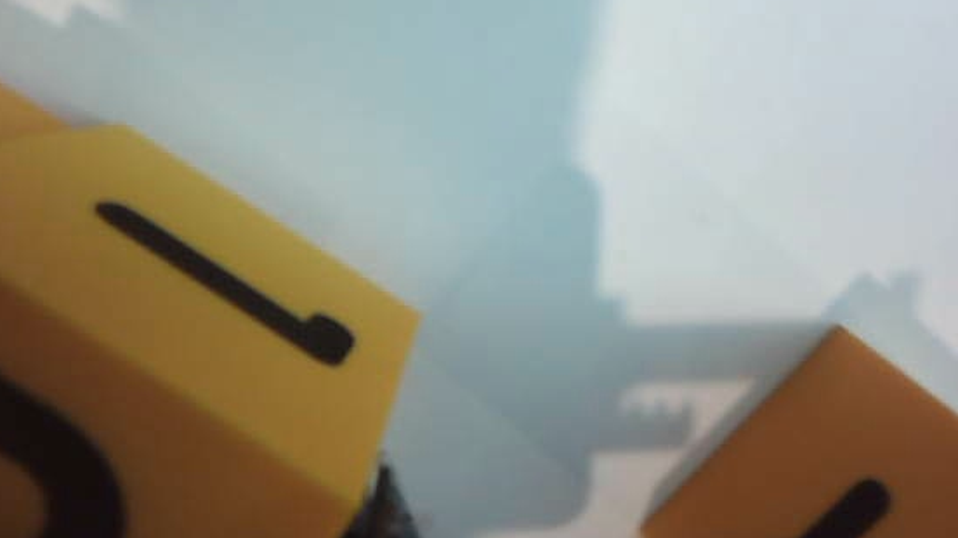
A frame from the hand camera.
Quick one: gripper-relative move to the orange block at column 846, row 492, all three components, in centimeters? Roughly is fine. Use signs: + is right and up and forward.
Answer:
[7, -2, 1]
